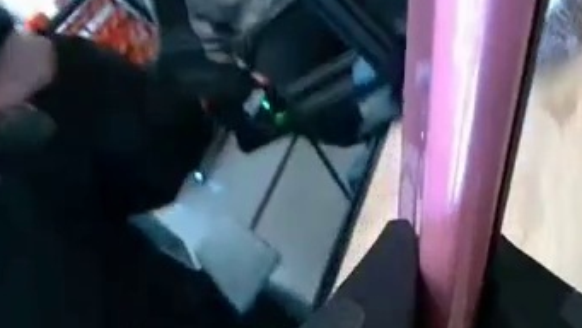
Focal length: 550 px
Input: In this image, is the spot at [441, 306] over 5 cm away from the camera?
[a] Yes
[b] No
Output: a
Input: By what amount is the spot at [217, 52] deeper than the spot at [395, 2]?
[a] 33.7 cm
[b] 16.3 cm
Output: b
Input: I need to know which is nearer the camera, the spot at [523, 263] or the spot at [349, 64].
[a] the spot at [523, 263]
[b] the spot at [349, 64]
Output: a
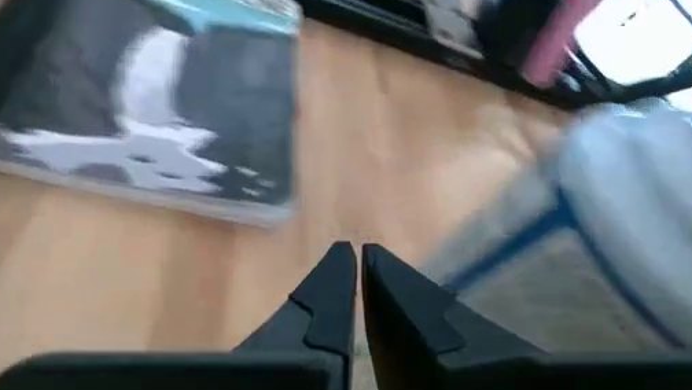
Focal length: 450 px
Input: In this image, is the spot at [124, 61] over 14 cm away from the camera?
[a] No
[b] Yes
Output: b
Input: By what amount is the spot at [92, 37] deeper than the spot at [32, 80]?
[a] 3.7 cm
[b] 5.8 cm
Output: a
Input: I need to know which is nearer the camera, the spot at [113, 317] or the spot at [420, 306].
[a] the spot at [420, 306]
[b] the spot at [113, 317]
Output: a
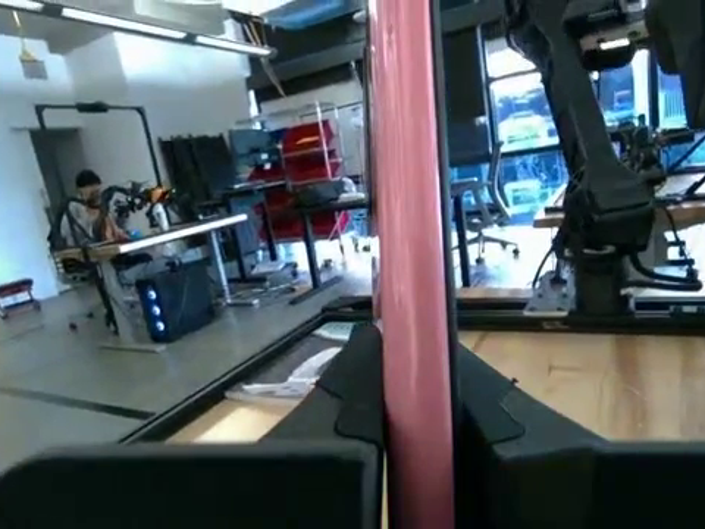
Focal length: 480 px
Input: In this image, is the spot at [298, 55] over 200 cm away from the camera?
[a] No
[b] Yes
Output: b
Input: I need to know which is nearer the camera, the spot at [394, 365] or the spot at [275, 372].
[a] the spot at [394, 365]
[b] the spot at [275, 372]
Output: a
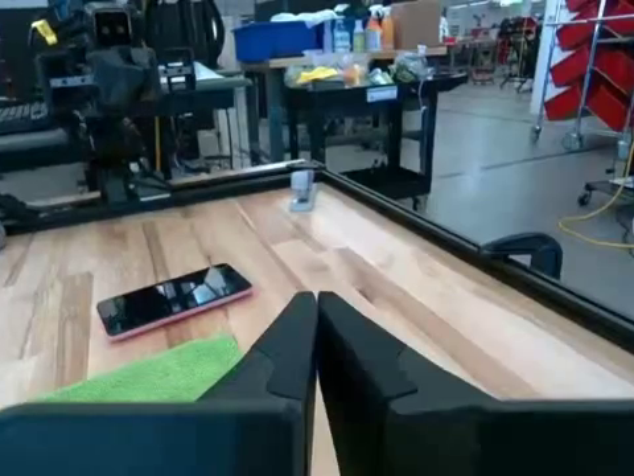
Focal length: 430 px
Input: In this image, is the spot at [66, 348] over 50 cm away from the camera?
[a] Yes
[b] No
Output: b
Input: I need to know which is nearer the camera, the spot at [65, 300] or the spot at [408, 389].
[a] the spot at [65, 300]
[b] the spot at [408, 389]
Output: b
